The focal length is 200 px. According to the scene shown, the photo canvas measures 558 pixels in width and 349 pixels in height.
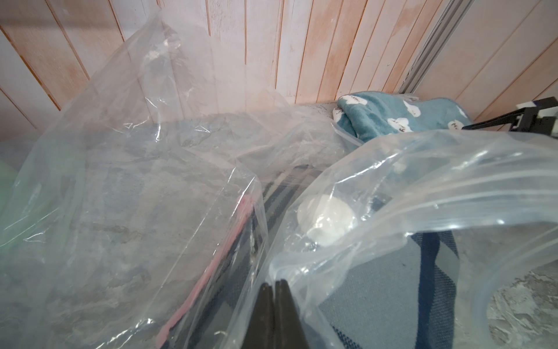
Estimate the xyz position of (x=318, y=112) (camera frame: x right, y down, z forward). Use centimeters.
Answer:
(10.7, -14.9, 48.5)

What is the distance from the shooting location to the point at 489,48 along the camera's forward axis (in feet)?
1.523

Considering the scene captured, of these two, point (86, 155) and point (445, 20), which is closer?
point (86, 155)

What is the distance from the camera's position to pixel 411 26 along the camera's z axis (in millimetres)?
496

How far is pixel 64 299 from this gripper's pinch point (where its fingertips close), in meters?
0.269

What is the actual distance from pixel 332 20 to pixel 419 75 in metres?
0.365

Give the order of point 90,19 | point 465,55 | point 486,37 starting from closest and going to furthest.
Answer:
point 90,19
point 486,37
point 465,55

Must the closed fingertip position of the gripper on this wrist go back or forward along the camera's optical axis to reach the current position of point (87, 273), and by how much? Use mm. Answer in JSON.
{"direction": "forward", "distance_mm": 134}

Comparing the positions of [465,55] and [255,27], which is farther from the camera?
[465,55]

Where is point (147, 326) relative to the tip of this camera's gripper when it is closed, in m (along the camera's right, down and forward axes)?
(-0.135, 0.098, 0.111)

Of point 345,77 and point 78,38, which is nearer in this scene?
point 78,38

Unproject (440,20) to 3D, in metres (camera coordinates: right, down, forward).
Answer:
(0.433, -0.384, 0.512)

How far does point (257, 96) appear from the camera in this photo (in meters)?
0.460

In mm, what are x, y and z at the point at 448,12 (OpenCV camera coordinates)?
(441, -391, 496)

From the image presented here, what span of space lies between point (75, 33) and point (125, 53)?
5.9cm

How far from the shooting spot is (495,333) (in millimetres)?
238

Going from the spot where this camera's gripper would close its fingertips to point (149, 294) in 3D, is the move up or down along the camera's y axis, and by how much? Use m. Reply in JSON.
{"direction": "down", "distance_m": 0.075}

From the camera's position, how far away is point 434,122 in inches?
16.89

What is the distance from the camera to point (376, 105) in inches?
16.88

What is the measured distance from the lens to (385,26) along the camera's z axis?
1.542 feet

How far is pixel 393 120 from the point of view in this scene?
40.8cm

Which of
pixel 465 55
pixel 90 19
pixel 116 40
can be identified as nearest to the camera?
pixel 90 19

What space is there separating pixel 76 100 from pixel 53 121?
0.187 ft

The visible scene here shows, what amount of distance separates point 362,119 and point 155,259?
15.82 inches

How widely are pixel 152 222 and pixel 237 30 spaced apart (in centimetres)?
34.4

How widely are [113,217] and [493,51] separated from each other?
32.80 inches

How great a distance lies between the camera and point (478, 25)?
47.2 cm
